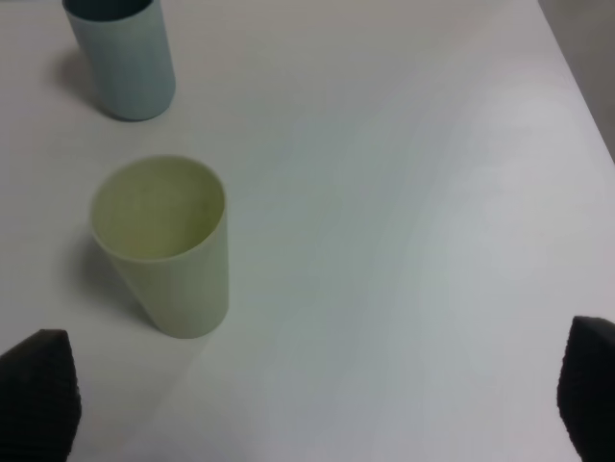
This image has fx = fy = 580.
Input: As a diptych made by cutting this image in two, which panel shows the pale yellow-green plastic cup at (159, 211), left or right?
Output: Left
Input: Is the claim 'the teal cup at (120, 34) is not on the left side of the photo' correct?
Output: No
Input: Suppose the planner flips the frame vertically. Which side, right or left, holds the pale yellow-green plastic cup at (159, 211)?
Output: Left
